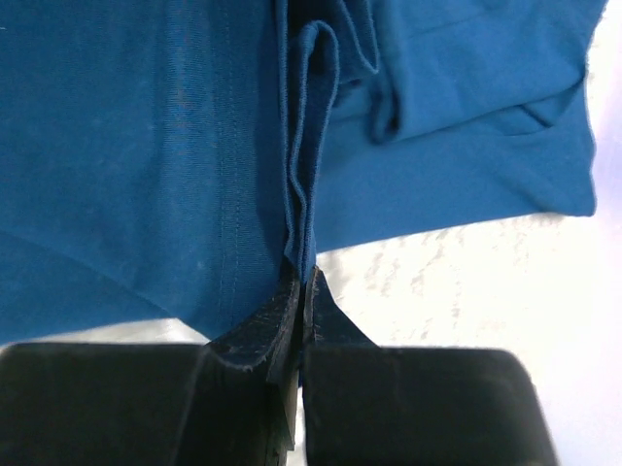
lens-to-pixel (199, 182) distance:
16 cm
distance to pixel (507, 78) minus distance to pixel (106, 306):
6 cm
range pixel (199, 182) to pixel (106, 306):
8 cm
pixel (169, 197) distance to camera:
16 cm
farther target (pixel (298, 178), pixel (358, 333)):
Pixel (298, 178)
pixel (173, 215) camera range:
16 cm
